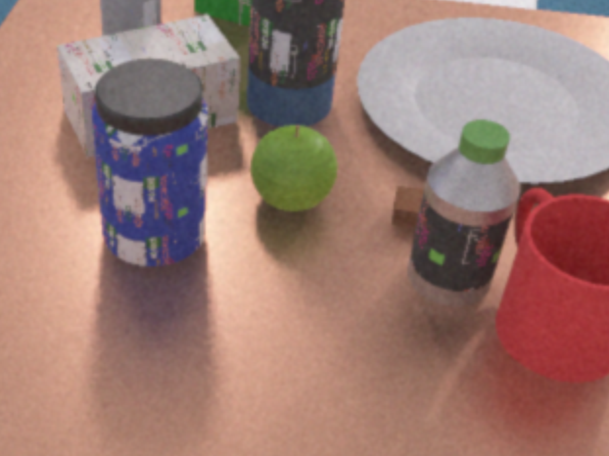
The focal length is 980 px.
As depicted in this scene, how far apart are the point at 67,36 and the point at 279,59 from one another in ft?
0.815

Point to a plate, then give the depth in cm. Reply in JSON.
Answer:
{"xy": [510, 85], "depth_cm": 90.8}

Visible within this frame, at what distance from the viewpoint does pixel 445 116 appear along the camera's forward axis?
867mm

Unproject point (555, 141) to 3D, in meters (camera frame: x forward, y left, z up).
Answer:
(0.851, -0.208, 0.072)

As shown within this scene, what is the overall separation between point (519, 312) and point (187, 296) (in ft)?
0.740

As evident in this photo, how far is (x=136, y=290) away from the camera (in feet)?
2.274

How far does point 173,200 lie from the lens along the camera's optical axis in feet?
2.188

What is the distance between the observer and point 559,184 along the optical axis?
81.6 centimetres

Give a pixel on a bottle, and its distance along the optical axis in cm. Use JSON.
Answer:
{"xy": [465, 218], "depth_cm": 65.2}

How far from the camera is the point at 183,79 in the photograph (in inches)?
25.70

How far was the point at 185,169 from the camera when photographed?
2.149ft

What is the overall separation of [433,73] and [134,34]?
279 millimetres

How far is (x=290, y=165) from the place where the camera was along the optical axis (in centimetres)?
72.5

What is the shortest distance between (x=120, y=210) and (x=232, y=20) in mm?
353

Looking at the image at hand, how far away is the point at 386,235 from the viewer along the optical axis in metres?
0.756

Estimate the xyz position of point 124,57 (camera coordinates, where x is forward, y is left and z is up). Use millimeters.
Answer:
(791, 148, 140)
